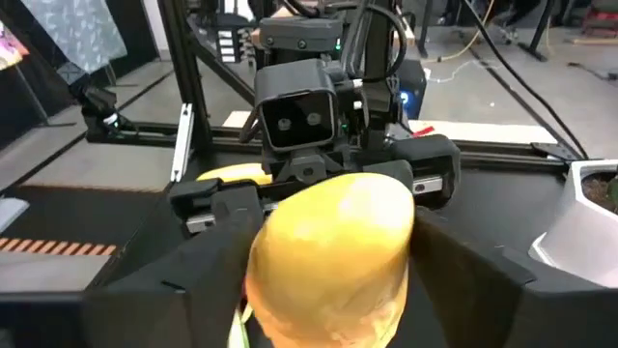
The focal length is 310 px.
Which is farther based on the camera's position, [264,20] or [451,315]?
[264,20]

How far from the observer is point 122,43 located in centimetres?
331.3

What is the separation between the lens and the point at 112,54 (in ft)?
10.534

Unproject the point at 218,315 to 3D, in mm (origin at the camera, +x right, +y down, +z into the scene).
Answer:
(-22, 35, 76)

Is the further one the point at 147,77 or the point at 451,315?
the point at 147,77

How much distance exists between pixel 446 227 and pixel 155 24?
440.5 cm

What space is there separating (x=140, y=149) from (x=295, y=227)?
2.309ft

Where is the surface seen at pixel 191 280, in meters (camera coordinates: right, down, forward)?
(-0.023, 0.022, 0.062)

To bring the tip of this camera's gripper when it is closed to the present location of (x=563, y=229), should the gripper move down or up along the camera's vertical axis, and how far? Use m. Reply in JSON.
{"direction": "down", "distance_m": 0.049}

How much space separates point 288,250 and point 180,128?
23.11 inches

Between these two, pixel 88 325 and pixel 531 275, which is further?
pixel 531 275

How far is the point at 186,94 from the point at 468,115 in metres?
2.543

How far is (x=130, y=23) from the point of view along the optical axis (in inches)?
136.35

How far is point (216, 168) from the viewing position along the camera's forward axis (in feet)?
2.037

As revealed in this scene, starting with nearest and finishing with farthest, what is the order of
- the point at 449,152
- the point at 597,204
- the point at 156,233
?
the point at 449,152
the point at 597,204
the point at 156,233

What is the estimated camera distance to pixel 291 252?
0.300 ft

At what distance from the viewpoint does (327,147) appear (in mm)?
213

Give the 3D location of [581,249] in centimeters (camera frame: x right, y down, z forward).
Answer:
(30.7, 8.7, 34.7)

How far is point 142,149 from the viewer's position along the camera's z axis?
0.691 meters

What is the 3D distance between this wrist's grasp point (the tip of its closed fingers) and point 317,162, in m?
0.092

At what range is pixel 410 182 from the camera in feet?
0.572

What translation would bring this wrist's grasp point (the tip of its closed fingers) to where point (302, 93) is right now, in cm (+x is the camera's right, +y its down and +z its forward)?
(-1.3, -6.2, 6.7)

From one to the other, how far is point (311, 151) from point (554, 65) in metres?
4.468

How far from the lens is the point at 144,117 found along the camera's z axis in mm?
2665

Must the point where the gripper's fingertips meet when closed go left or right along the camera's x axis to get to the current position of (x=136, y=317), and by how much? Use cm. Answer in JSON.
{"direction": "left", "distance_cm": 3.5}

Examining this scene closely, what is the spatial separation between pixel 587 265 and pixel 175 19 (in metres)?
0.669

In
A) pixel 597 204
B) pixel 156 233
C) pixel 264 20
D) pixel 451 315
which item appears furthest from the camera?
pixel 156 233
